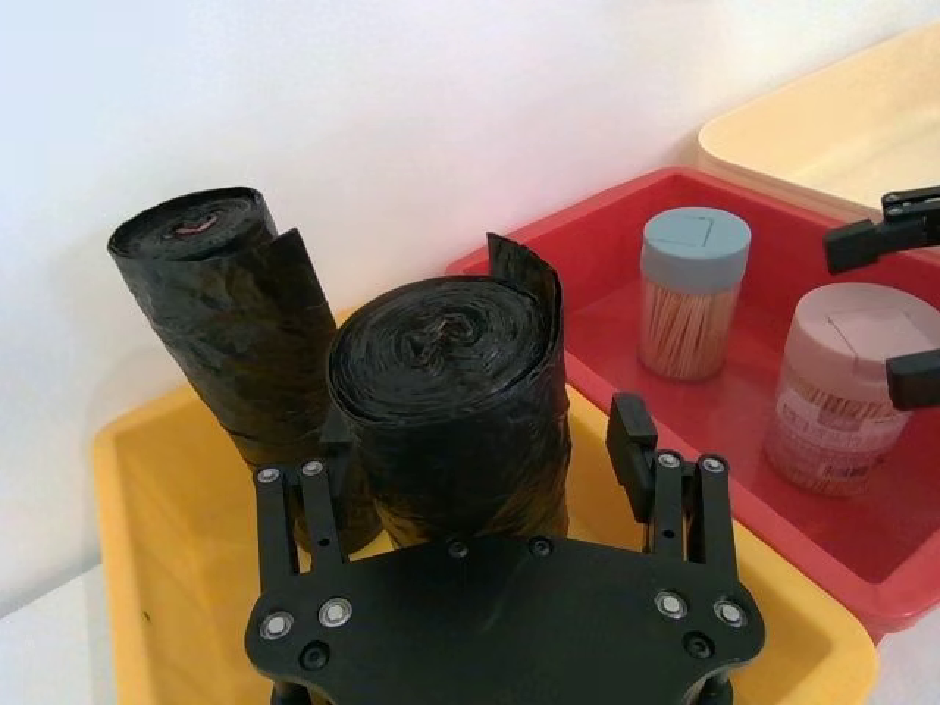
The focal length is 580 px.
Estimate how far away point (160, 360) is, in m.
0.260
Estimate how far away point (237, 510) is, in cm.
29.0
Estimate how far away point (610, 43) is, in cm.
32.8
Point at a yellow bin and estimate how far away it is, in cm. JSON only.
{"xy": [171, 476], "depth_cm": 26.9}
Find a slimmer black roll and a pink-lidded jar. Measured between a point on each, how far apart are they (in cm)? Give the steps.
Slimmer black roll: at (226, 290), depth ≈ 16.9 cm
Pink-lidded jar: at (837, 425), depth ≈ 22.5 cm
Offset in the image plane ≈ 22.1 cm
Depth offset = 22.5 − 16.9 = 5.6 cm
Straight-line distance = √(offset in the image plane² + depth offset²) = √(22.1² + 5.6²) = 22.8 cm
